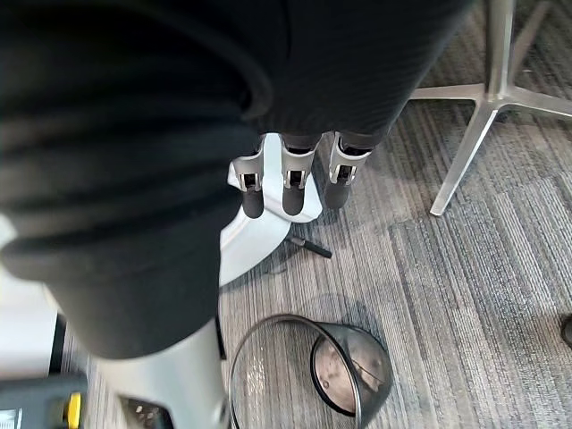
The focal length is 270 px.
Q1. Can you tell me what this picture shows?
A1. A black and silver robot hand hangs over a grey striped carpet, with a dark mesh bin, white curved objects and a metal furniture leg base in view.

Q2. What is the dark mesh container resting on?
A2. The mesh container is on the grey striped carpet.

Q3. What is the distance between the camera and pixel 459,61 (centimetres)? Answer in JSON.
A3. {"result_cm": 56.1}

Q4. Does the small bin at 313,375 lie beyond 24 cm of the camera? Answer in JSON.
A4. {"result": true}

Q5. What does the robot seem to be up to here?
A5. The robot seems to be holding its hand above the floor near a mesh bin, though the exact task isn't clear.

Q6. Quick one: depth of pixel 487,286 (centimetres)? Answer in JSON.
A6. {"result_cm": 46.0}

